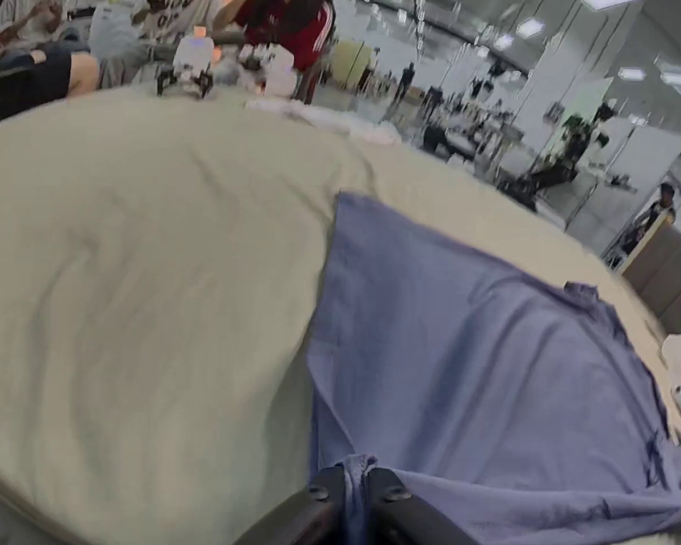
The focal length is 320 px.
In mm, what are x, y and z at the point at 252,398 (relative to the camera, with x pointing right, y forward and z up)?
(-52, 171, -71)

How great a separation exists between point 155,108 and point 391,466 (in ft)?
2.44

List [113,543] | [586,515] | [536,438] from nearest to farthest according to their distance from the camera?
[113,543]
[586,515]
[536,438]

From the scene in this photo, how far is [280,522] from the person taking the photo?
6.4 centimetres

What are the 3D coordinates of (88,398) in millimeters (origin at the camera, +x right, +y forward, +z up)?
(-141, 132, -61)

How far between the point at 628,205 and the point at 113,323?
348.7cm

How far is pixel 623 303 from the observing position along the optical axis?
0.73m

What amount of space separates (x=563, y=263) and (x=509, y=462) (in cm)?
68.5

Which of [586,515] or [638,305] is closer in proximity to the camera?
[586,515]

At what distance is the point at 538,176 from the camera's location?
8.129ft

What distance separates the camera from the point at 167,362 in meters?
0.17

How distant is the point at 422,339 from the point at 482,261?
24.9 cm

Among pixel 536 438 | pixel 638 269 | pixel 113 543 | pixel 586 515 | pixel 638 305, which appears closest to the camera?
pixel 113 543

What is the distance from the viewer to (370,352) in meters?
0.23

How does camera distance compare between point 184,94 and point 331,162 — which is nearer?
point 331,162

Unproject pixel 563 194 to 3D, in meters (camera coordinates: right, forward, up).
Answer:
(2.805, 3.451, 1.129)

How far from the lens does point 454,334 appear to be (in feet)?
0.92

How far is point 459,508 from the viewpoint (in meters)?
0.14

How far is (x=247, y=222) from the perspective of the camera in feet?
1.02

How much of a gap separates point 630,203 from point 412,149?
8.872 feet

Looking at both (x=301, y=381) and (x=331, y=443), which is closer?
(x=331, y=443)

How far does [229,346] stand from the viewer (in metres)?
0.20

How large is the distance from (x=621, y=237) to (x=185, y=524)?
3.35 meters
